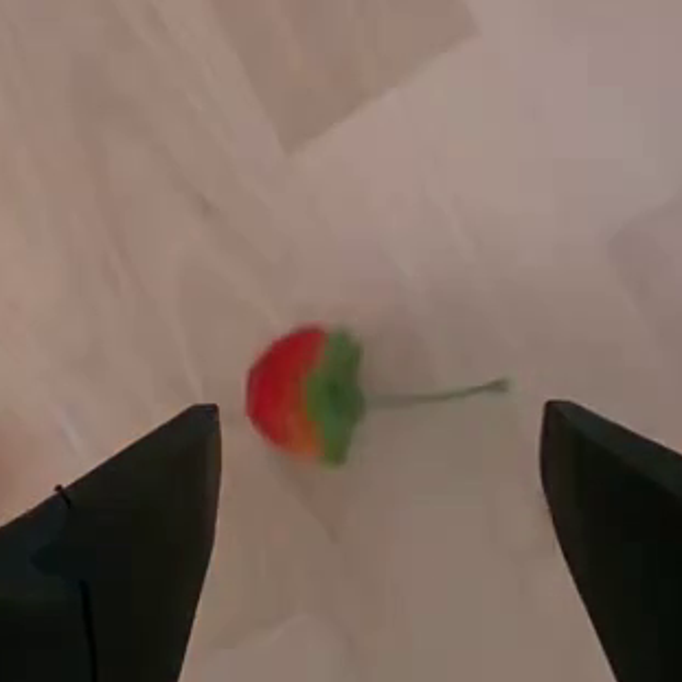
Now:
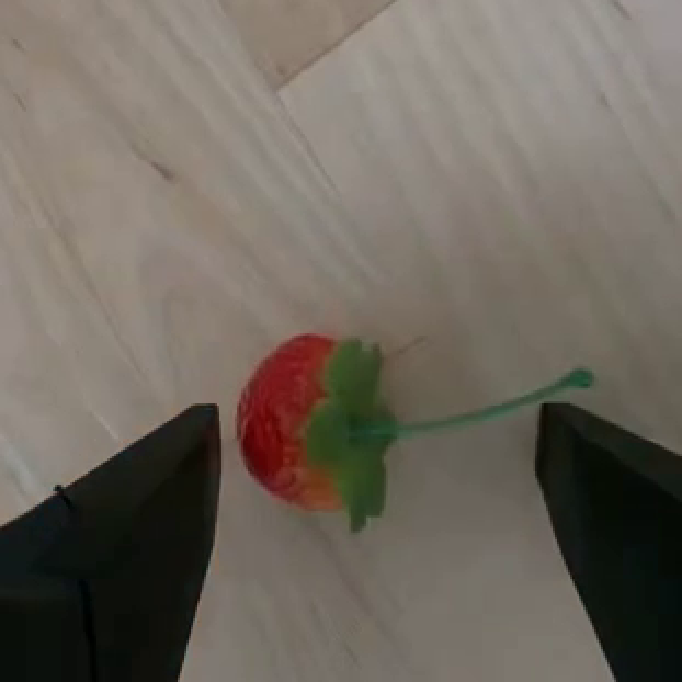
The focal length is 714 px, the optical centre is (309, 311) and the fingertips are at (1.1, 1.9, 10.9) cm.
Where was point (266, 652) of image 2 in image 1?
[254, 579]
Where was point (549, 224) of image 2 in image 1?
[484, 261]
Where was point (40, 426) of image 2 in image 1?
[90, 398]
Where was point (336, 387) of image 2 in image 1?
[326, 366]
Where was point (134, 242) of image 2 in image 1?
[176, 257]
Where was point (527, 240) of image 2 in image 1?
[469, 272]
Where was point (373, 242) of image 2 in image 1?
[358, 267]
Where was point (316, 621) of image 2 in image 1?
[295, 553]
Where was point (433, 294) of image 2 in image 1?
[401, 305]
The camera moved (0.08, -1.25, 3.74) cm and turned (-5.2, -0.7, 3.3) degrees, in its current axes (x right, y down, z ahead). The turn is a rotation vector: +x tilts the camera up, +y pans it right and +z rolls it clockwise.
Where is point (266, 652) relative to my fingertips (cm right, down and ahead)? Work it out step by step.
Same point in image 1: (254, 579)
Lens distortion: small
Without the rotation = (254, 579) rotated by (5.2, 0.7, -3.3) degrees = (277, 510)
Disparity in y = 510 − 652 = -142 px
Pixels from centre = 510 − 311 = 199 px
Depth = (focal length × move down − pixels from centre × move ahead) ÷ disparity = (714 × (-1.25) − 199 × 3.74) ÷ (-142) = (-892.5 − 744.26) ÷ (-142) = -1636.76 ÷ (-142) = 11.5 cm
Right of the camera = (x − centre x) × depth ÷ focal length = (266 − 309) × 11.5 ÷ 714 = -0.7 cm
Down from the camera = (y − centre y) × depth ÷ focal length = (652 − 311) × 11.5 ÷ 714 = 5.5 cm
From the fingertips = (right, down, depth) − fingertips = (-0.7, 5.5, 11.5) − (1.1, 1.9, 10.9) = (-1.8, 3.6, 0.6) cm
Between the fingers? no
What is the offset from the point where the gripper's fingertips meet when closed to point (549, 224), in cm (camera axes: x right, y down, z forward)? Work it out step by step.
Same point in image 1: (484, 261)
Lens distortion: small
Without the rotation = (484, 261) rotated by (5.2, 0.7, -3.3) degrees = (490, 185)
Disparity in x = 490 − 549 = -59 px
Pixels from centre = 490 − 309 = 181 px
Depth = (focal length × move right − pixels from centre × move ahead) ÷ disparity = (714 × 0.08 − 181 × 3.74) ÷ (-59) = (57.12 − 676.94) ÷ (-59) = -619.82 ÷ (-59) = 10.5 cm
Right of the camera = (x − centre x) × depth ÷ focal length = (549 − 309) × 10.5 ÷ 714 = 3.5 cm
Down from the camera = (y − centre y) × depth ÷ focal length = (224 − 311) × 10.5 ÷ 714 = -1.3 cm
From the fingertips = (right, down, depth) − fingertips = (3.5, -1.3, 10.5) − (1.1, 1.9, 10.9) = (2.4, -3.2, -0.4) cm
Between the fingers? no
